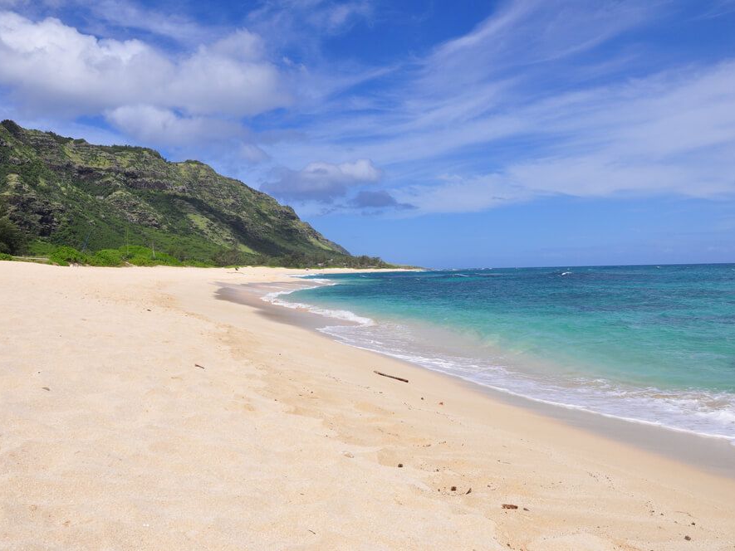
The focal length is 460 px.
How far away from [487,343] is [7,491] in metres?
14.5

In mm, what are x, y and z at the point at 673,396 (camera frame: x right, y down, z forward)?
(6270, 2482, 9253)

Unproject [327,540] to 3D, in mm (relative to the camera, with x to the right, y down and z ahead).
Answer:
(-252, 1696, 2966)

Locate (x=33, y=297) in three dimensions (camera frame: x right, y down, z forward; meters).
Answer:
(-8.65, 0.58, 12.34)

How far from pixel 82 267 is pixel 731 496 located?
49548 mm

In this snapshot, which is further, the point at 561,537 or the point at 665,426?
the point at 665,426

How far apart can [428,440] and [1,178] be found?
9796 cm

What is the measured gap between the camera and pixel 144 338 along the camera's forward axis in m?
8.76

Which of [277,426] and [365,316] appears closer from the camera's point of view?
[277,426]

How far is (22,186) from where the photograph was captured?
7885 cm

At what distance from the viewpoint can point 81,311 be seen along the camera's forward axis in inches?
426

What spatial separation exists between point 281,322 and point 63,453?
14.6 metres

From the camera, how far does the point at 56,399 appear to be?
15.7 feet

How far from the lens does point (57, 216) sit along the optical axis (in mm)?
81249

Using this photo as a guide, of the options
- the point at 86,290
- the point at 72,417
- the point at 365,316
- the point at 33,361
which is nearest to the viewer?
the point at 72,417

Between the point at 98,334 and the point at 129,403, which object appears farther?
the point at 98,334

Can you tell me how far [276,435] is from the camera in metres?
4.82

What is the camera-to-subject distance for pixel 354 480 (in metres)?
3.93

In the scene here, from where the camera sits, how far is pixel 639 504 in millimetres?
4215

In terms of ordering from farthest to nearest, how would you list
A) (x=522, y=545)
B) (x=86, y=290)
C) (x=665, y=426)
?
(x=86, y=290) → (x=665, y=426) → (x=522, y=545)

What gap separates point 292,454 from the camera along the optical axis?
4.35 meters

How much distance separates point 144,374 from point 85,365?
29.2 inches

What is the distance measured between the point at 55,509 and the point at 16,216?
278 feet
